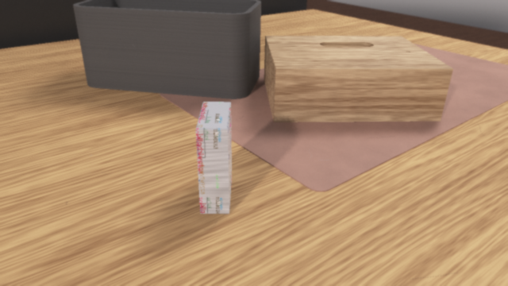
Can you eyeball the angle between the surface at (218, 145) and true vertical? Approximately 0°.
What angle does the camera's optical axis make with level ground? Approximately 27°.
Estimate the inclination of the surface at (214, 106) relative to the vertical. Approximately 90°.
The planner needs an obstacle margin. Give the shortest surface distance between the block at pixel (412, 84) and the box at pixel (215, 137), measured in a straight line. Approximately 0.116 m.
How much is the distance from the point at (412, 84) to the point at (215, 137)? Approximately 0.248 m.
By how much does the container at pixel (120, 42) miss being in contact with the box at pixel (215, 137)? Approximately 0.174 m.
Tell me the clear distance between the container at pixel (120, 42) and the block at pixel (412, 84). Approximately 0.007 m.
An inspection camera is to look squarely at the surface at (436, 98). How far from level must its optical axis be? Approximately 0°.
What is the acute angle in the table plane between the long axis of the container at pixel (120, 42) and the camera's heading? Approximately 80°.
